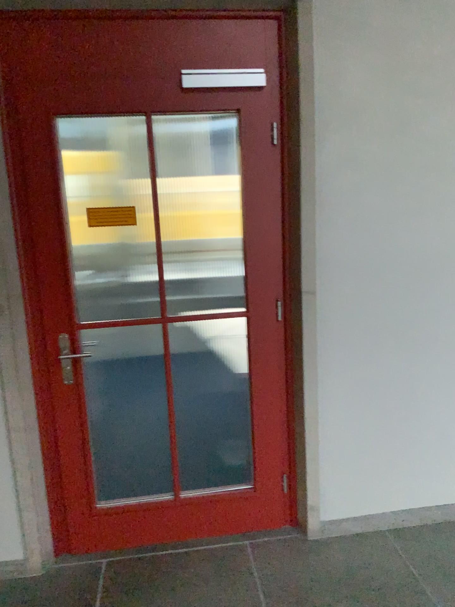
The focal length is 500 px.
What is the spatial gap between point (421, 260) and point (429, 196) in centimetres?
29

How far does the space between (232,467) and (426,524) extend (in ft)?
3.28

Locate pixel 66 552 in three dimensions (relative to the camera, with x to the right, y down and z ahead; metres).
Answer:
(-0.76, 1.21, 2.38)

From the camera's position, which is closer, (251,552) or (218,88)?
(218,88)

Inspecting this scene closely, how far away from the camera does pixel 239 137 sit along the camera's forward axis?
2.15 m

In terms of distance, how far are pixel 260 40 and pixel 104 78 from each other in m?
0.67

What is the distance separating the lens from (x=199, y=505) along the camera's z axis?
95.3 inches

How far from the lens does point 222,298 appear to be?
226 cm

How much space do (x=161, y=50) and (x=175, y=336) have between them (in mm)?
1207

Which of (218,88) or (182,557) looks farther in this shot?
(182,557)

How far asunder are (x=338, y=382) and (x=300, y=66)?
1.38 meters

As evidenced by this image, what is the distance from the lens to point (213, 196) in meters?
2.19

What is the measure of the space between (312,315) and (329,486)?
2.83 feet

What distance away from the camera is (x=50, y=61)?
2010 millimetres

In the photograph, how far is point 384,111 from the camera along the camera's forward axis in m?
2.15

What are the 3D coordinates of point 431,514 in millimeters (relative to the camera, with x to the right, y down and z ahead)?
(1017, 1080, 2500)

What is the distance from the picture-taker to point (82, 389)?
2.24 meters

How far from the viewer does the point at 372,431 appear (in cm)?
242

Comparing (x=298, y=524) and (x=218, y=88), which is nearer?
(x=218, y=88)

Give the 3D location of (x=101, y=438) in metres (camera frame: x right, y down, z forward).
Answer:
(-0.57, 0.65, 2.32)

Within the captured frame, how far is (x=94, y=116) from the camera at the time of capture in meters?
2.05
